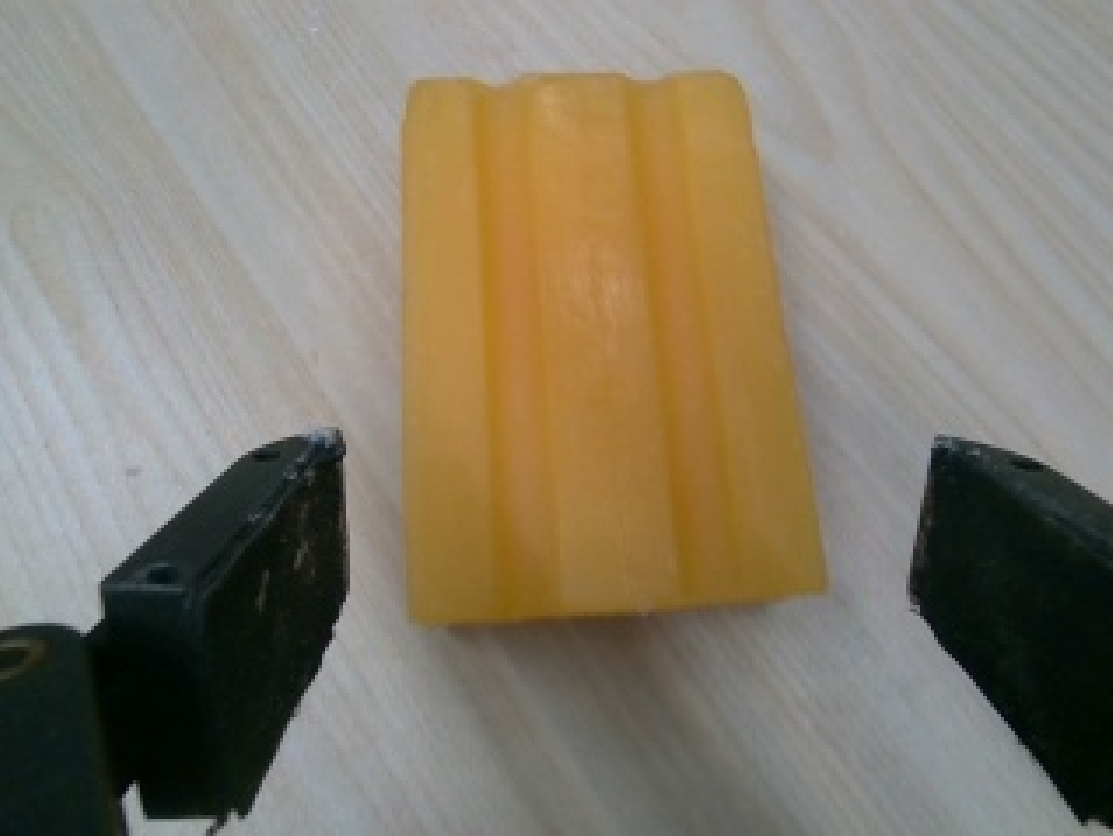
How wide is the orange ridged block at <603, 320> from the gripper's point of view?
7.0 cm.
